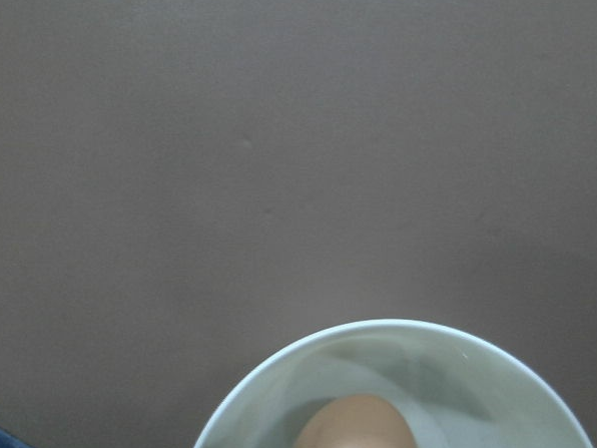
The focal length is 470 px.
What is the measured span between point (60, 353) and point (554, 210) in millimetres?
198

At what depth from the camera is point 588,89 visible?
0.182 metres

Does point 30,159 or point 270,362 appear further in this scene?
point 30,159

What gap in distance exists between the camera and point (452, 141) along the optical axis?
0.182 metres

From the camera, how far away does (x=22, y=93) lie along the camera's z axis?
0.616 ft

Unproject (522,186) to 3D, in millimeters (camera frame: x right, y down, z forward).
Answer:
(87, -14, 180)

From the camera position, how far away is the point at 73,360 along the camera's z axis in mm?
179

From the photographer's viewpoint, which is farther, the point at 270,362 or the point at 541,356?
the point at 541,356

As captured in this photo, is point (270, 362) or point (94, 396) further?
point (94, 396)

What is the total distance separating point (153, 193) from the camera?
0.601 feet

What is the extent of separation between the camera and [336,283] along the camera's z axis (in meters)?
0.178

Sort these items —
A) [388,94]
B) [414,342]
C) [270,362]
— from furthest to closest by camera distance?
1. [388,94]
2. [414,342]
3. [270,362]

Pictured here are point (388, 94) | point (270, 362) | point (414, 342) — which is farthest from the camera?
point (388, 94)

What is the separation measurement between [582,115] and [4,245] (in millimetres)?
232

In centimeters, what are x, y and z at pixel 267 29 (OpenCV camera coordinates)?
(-1.2, -7.8, 18.7)

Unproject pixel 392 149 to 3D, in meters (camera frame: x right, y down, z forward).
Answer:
(0.037, -0.029, 0.182)

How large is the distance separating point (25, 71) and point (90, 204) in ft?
0.199

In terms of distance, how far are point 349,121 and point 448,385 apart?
0.349 feet

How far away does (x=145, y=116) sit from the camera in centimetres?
18.6

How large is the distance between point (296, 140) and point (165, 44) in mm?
65

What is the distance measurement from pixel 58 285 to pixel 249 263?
0.074 m

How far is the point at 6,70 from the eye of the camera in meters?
0.189

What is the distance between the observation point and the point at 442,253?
178 mm
